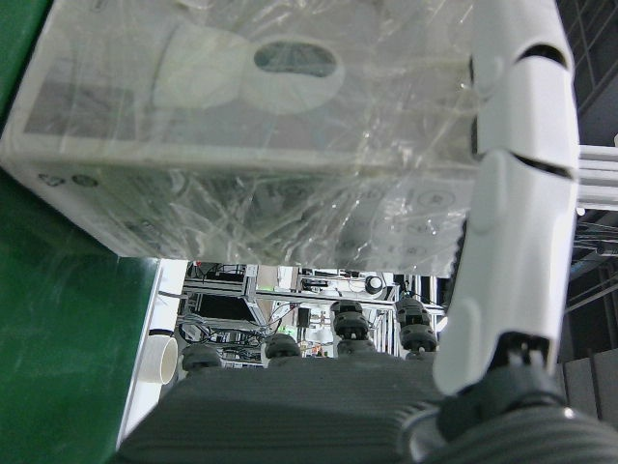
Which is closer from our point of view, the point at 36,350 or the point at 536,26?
the point at 536,26

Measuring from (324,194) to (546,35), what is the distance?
0.183 feet

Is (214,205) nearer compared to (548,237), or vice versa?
(548,237)

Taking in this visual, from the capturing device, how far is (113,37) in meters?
0.12

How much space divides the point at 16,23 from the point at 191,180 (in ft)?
0.21

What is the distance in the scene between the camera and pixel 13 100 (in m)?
0.12

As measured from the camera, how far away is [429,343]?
19.3 cm

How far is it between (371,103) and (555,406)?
0.236 ft

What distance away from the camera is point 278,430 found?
0.266 ft

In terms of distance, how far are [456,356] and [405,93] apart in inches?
2.44

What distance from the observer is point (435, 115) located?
0.342 ft

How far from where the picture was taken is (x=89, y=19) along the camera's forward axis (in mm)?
122

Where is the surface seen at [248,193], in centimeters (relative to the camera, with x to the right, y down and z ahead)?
(-1.5, -1.0, 11.2)

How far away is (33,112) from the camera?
109 mm

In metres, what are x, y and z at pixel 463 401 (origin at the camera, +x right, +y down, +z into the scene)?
(0.026, 0.028, 0.077)

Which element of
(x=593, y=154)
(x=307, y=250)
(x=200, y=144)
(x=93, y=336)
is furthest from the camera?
(x=593, y=154)

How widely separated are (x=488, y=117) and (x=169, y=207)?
0.08m

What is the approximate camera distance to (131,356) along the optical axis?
0.816 ft

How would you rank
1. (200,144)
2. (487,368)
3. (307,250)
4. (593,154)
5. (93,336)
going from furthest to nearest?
(593,154) → (93,336) → (307,250) → (200,144) → (487,368)

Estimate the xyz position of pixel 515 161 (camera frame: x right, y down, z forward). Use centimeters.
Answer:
(3.5, -1.3, 7.7)

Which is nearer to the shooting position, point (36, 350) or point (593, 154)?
point (36, 350)

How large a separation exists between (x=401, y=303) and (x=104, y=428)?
16.1 centimetres

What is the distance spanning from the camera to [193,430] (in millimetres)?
83
